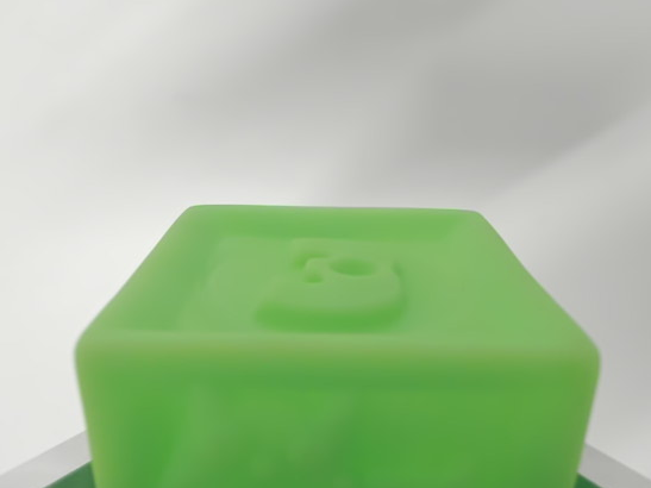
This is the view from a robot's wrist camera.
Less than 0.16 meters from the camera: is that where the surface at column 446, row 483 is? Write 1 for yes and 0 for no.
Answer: 1
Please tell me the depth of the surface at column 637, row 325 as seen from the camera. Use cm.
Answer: 24.0 centimeters.
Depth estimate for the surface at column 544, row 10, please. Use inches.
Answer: 8.1 inches.
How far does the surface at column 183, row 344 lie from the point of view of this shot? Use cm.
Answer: 7.2 centimeters.
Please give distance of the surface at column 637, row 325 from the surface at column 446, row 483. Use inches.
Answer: 7.7 inches.
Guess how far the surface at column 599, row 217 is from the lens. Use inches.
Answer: 8.9 inches.
